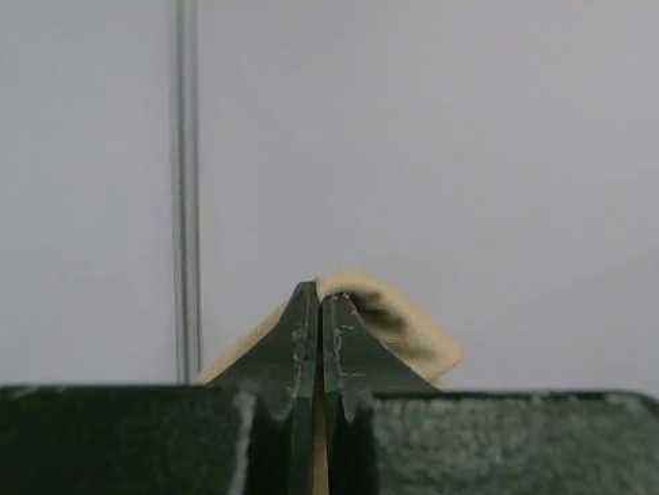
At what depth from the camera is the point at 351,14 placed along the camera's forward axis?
2.275 ft

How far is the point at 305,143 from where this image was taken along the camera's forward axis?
29.14 inches

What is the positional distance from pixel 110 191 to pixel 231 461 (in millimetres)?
619

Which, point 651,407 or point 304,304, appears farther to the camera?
point 304,304

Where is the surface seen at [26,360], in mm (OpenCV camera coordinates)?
(-273, 101, 475)

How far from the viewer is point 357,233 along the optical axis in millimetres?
766

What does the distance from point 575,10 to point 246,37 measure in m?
0.433

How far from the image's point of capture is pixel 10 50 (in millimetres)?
427

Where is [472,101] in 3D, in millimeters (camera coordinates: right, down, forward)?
(192, -197, 706)

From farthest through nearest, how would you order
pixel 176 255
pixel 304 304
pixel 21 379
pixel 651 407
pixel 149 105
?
pixel 176 255 → pixel 149 105 → pixel 21 379 → pixel 304 304 → pixel 651 407

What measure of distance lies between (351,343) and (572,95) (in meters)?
0.709

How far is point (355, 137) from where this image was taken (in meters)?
0.732

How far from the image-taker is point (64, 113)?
0.502 m

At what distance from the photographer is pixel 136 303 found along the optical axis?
2.227 feet

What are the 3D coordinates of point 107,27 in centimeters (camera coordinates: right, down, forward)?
(-24.0, -23.8, 56.3)

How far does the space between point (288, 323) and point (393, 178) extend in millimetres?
649

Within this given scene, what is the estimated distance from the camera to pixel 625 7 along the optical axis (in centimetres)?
66.2

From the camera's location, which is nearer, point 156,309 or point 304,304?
point 304,304

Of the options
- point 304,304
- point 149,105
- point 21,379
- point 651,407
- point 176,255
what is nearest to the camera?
point 651,407

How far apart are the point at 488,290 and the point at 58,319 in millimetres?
556

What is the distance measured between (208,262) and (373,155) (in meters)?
0.294

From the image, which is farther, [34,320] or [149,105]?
[149,105]

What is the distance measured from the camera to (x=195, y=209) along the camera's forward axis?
0.775m
